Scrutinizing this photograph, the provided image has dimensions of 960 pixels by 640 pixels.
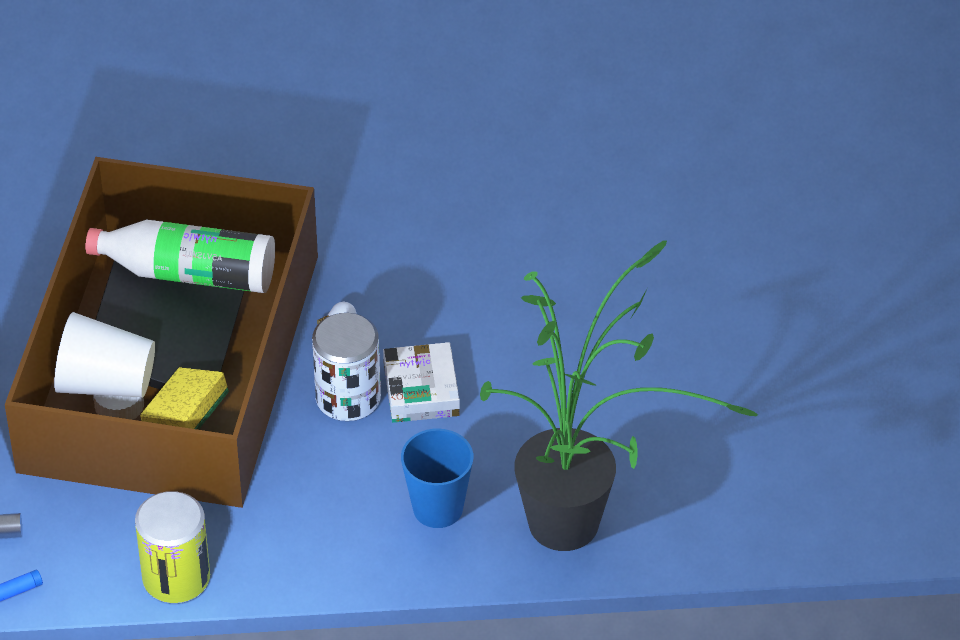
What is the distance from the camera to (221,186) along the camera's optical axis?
4.041 metres

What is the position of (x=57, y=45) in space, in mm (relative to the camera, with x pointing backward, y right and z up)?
(-4343, -525, 341)

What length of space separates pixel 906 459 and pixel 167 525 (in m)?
0.835

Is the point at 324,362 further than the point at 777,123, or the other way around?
the point at 777,123

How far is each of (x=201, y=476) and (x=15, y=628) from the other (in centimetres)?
26.3

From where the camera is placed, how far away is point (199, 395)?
3.867 metres

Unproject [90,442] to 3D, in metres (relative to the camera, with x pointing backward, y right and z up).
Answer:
(-3.830, -0.427, -0.134)

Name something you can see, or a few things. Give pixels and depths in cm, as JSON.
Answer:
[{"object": "bottle", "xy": [189, 254], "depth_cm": 392.8}]

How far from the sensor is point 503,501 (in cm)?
387.2

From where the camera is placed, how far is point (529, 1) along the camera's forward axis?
4.393 m

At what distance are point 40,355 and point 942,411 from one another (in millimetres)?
1019

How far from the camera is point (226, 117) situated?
167.76 inches

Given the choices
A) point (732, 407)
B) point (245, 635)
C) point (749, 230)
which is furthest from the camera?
point (245, 635)

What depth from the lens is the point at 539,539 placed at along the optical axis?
12.551ft

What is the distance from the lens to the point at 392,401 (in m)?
3.927

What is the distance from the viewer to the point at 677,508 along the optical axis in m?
3.865

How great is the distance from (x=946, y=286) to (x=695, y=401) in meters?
0.347

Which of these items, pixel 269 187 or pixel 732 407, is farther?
pixel 269 187
